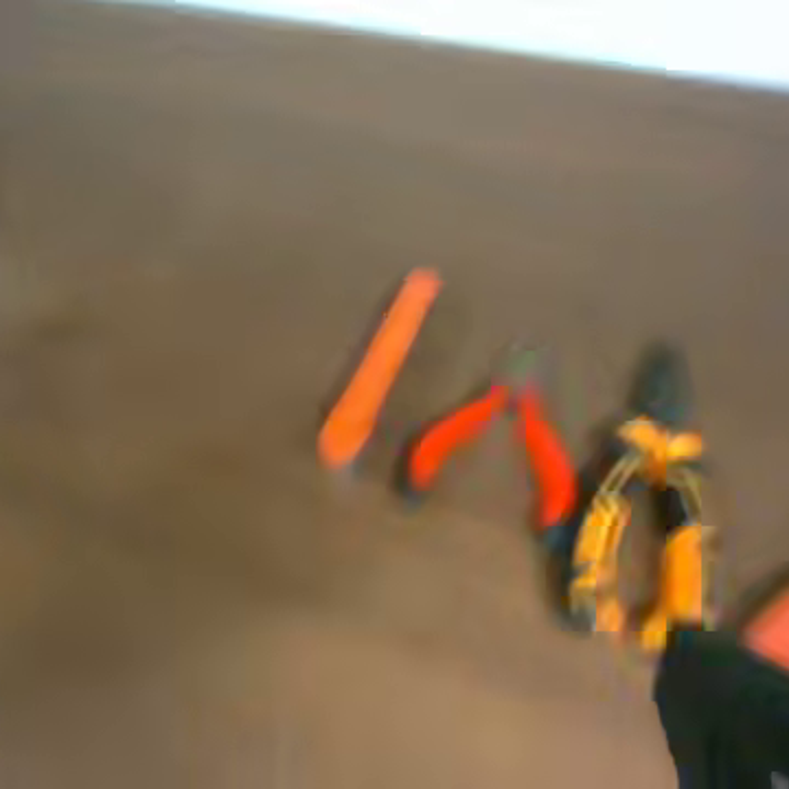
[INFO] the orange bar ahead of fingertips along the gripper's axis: 22.0 cm
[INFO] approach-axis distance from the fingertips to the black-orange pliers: 25.3 cm
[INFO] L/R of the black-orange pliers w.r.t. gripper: right
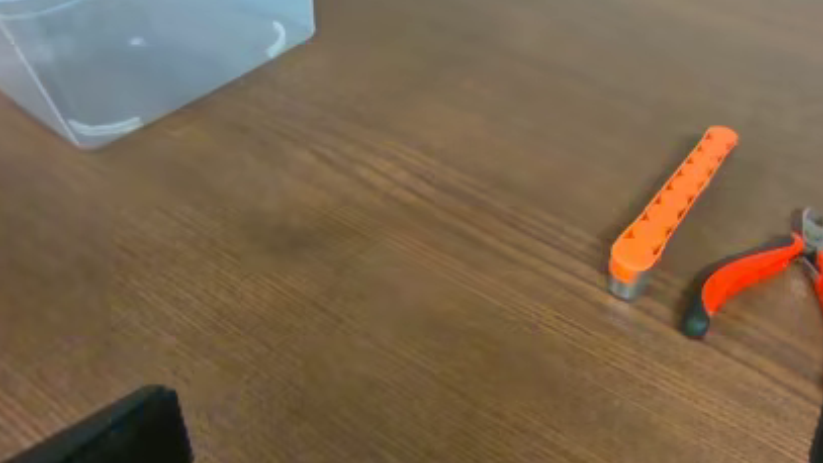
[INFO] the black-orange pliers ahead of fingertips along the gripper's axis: 18.4 cm
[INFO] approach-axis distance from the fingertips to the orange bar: 17.7 cm
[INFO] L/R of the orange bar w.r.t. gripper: right
